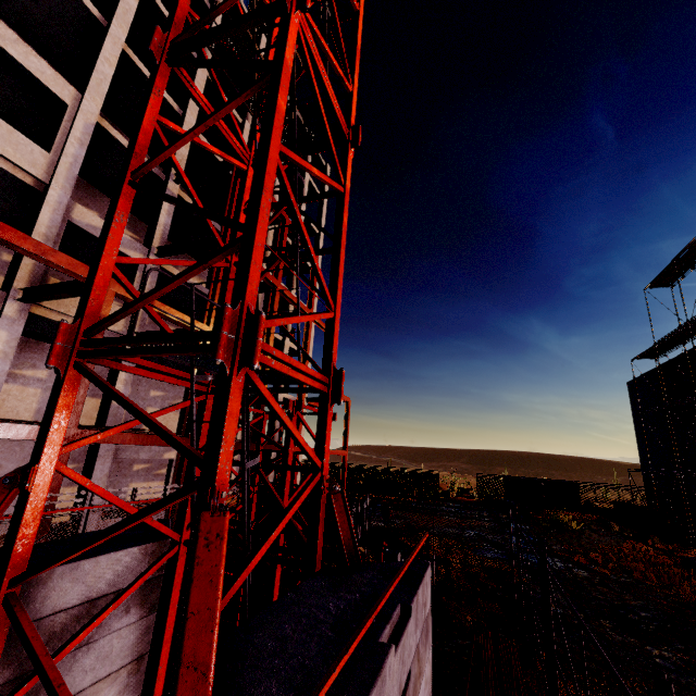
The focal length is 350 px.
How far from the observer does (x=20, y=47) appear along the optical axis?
1111 cm

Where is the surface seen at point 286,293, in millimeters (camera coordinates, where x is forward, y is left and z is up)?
(18500, 3266, 2920)

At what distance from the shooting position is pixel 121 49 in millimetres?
14258

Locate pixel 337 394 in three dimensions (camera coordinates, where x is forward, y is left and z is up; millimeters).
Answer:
(5387, 160, -715)

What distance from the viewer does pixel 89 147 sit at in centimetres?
1478

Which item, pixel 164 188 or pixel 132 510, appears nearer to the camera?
pixel 132 510

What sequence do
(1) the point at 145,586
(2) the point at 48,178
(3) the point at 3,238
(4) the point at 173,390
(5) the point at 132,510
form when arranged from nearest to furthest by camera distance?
(5) the point at 132,510, (1) the point at 145,586, (3) the point at 3,238, (2) the point at 48,178, (4) the point at 173,390

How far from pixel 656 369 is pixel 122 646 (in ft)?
116

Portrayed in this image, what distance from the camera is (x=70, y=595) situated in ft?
13.8

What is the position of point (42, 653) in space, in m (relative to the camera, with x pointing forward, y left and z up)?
(3.14, 2.75, -2.75)

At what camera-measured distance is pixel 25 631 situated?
3.22 meters

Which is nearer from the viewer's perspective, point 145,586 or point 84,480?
point 84,480

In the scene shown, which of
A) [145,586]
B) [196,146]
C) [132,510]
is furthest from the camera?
[196,146]

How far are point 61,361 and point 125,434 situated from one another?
22.1ft

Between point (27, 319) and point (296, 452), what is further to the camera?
point (27, 319)

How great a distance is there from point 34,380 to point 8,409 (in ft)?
4.57

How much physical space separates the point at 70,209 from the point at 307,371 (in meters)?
13.1

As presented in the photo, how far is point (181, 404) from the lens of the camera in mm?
5637

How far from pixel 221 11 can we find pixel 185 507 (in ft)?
26.0

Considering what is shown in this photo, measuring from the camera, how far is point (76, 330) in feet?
13.8

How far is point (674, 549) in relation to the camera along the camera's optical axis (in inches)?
725

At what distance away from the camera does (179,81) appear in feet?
19.5

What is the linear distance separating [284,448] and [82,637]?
461cm
